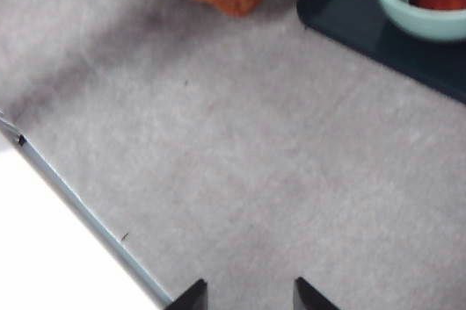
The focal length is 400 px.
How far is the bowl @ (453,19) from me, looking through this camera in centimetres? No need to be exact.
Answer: About 25 centimeters
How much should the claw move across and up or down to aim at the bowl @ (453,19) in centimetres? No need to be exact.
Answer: Right: 13 centimeters; up: 9 centimeters
